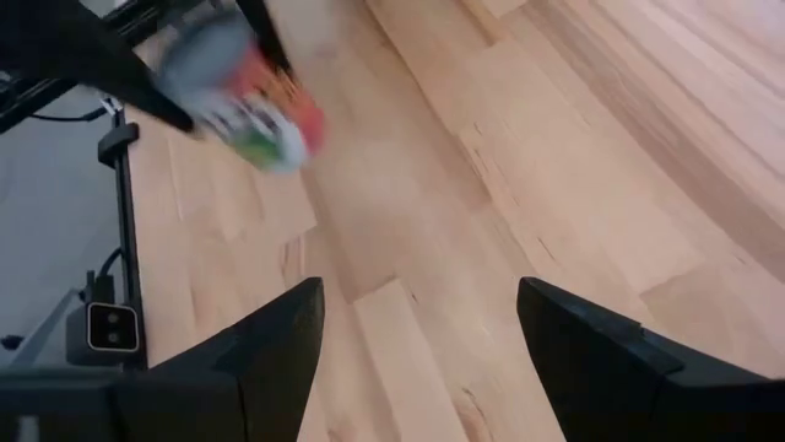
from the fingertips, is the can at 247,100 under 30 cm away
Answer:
Yes
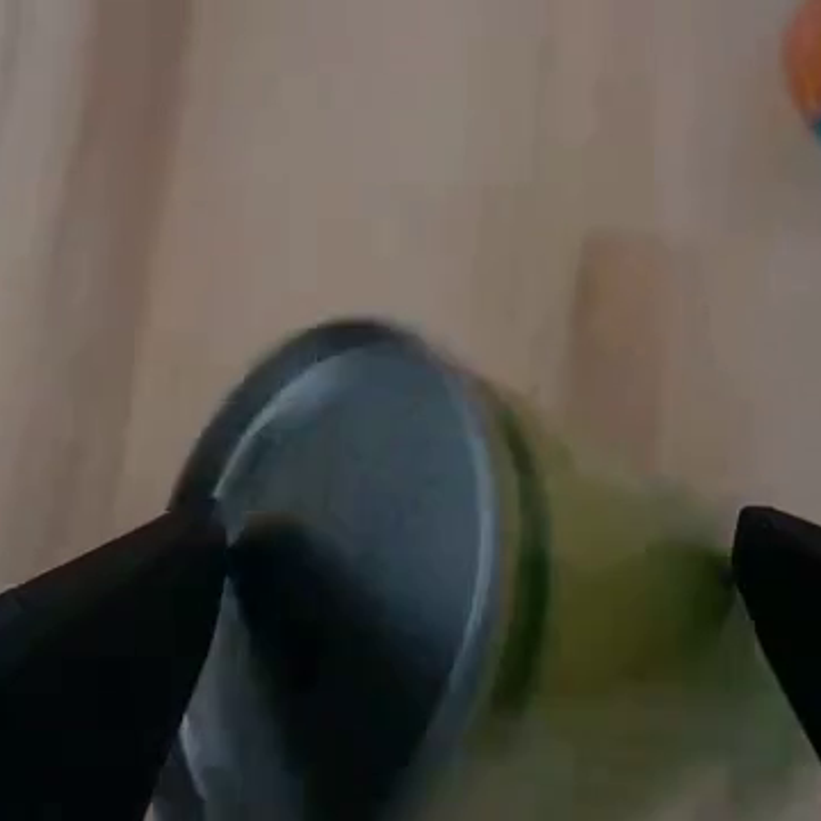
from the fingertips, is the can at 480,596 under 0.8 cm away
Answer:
No
